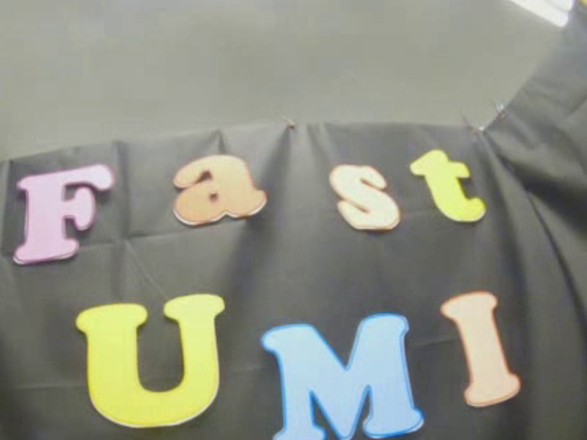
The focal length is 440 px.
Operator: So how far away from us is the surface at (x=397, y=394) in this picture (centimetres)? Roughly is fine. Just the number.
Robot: 95
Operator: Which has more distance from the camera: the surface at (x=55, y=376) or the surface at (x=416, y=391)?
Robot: surface at (x=416, y=391)
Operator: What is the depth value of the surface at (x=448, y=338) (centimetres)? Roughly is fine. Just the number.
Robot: 105
